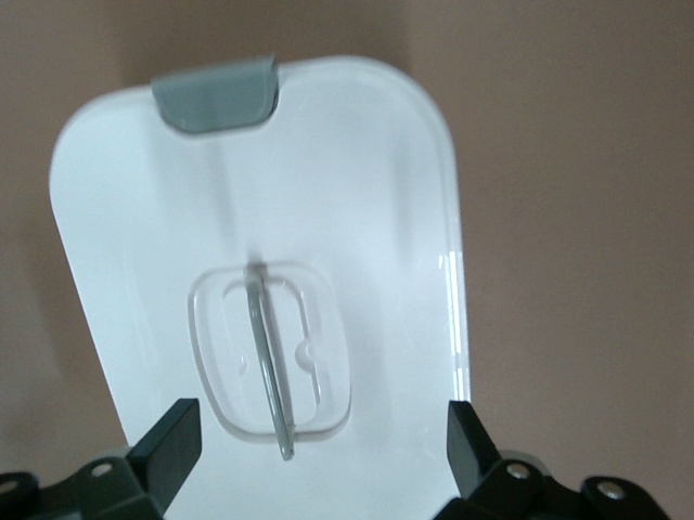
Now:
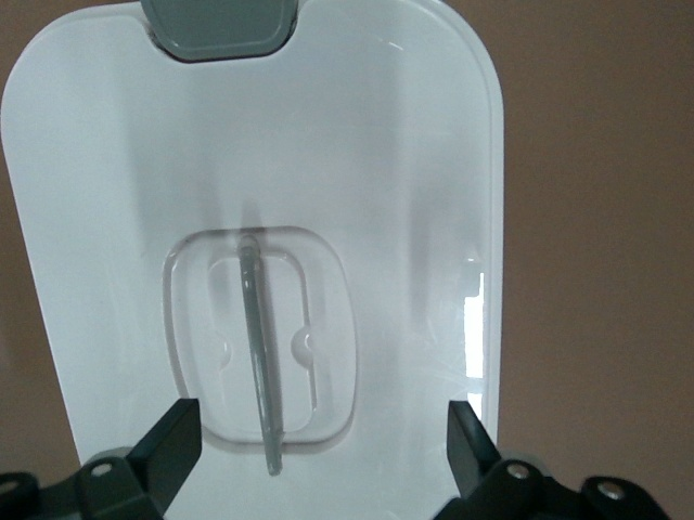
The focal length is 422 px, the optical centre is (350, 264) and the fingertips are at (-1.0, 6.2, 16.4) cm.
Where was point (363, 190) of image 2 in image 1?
[343, 229]
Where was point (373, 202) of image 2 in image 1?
[352, 238]
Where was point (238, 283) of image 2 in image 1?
[246, 307]
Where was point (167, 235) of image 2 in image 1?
[187, 272]
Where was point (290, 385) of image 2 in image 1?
[296, 386]
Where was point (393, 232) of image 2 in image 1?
[369, 261]
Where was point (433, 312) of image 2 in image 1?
[408, 322]
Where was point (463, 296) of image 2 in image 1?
[432, 308]
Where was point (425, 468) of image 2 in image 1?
[414, 448]
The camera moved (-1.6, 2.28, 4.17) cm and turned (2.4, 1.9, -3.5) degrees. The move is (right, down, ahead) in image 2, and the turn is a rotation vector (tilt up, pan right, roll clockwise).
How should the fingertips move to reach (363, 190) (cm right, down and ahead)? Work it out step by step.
In image 1: (343, 229)
Lens distortion: small
Corrected for the turn = (343, 229) rotated by (-2.4, -1.9, 3.5) degrees = (331, 246)
Shift in y = 246 - 190 = 56 px
Pixels from centre = 246 - 264 = -18 px
Depth = (focal length · move down - pixels from centre · move ahead) / shift = (422 · 2.28 - (-18) · 4.17) / 56 = (962.16 - (-75.06)) / 56 = 1037.22 / 56 = 18.5 cm
Right of the camera = (x - centre x) · depth / focal length = (363 - 350) · 18.5 / 422 = 0.6 cm
Down from the camera = (y - centre y) · depth / focal length = (190 - 264) · 18.5 / 422 = -3.2 cm
From the fingertips = (right, down, depth) - fingertips = (0.6, -3.2, 18.5) - (-1.0, 6.2, 16.4) = (1.6, -9.4, 2.1) cm
Between the fingers? no
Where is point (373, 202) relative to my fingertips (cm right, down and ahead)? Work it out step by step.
In image 1: (352, 238)
Lens distortion: small
Corrected for the turn = (352, 238) rotated by (-2.4, -1.9, 3.5) degrees = (339, 255)
Shift in y = 255 - 202 = 53 px
Pixels from centre = 255 - 264 = -9 px
Depth = (focal length · move down - pixels from centre · move ahead) / shift = (422 · 2.28 - (-9) · 4.17) / 53 = (962.16 - (-37.53)) / 53 = 999.69 / 53 = 18.9 cm
Right of the camera = (x - centre x) · depth / focal length = (373 - 350) · 18.9 / 422 = 1.0 cm
Down from the camera = (y - centre y) · depth / focal length = (202 - 264) · 18.9 / 422 = -2.8 cm
From the fingertips = (right, down, depth) - fingertips = (1.0, -2.8, 18.9) - (-1.0, 6.2, 16.4) = (2.0, -9.0, 2.5) cm
Between the fingers? no
